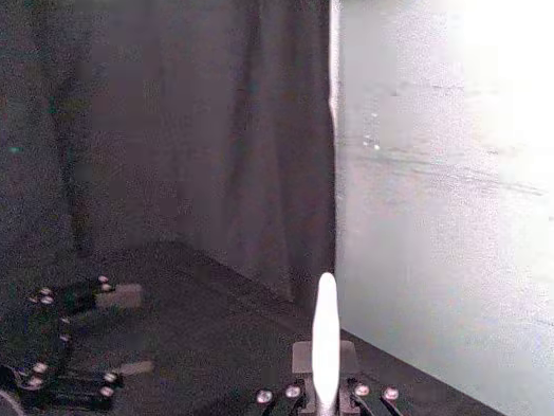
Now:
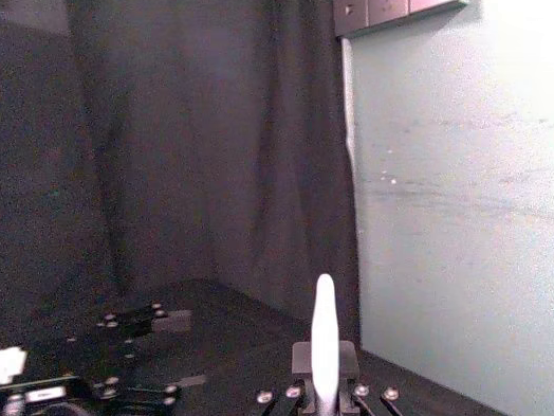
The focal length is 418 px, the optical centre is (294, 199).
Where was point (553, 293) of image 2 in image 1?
[534, 271]
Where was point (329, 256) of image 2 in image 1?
[305, 223]
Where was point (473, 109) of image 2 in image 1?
[467, 73]
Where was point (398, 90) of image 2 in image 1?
[387, 48]
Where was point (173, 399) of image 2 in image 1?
[112, 389]
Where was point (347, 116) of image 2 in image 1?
[331, 74]
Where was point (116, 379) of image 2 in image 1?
[45, 366]
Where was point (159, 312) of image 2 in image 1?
[105, 286]
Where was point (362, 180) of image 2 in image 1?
[343, 144]
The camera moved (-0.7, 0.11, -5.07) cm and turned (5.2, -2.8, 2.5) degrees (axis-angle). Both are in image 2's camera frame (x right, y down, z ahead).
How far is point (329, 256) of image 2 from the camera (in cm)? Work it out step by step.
Match in image 1: (305, 223)
Lens distortion: small
Corrected for the turn = (305, 223) rotated by (-5.2, 2.8, -2.5) degrees = (328, 261)
Shift in y = 261 - 256 = 5 px, too small to triangulate
Depth ~ 90.1 cm
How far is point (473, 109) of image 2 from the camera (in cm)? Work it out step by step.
Match in image 1: (467, 73)
Lens distortion: small
Corrected for the turn = (467, 73) rotated by (-5.2, 2.8, -2.5) degrees = (482, 103)
Shift in x = 482 - 473 = 9 px, too small to triangulate
Depth ~ 69.0 cm
